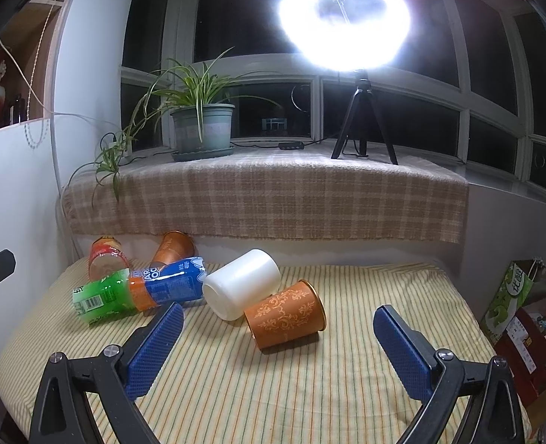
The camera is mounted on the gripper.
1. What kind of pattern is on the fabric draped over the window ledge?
A checked pattern
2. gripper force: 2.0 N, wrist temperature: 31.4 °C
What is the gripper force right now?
The gripper force is 2.0 N.
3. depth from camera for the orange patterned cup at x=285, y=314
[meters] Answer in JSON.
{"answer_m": 0.252}
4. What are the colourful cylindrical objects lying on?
A cloth-covered table
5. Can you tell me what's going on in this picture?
Several colourful cylindrical objects lie on a table in front of a robot gripper, with a potted plant and a bright lamp on a tripod by the windows behind.
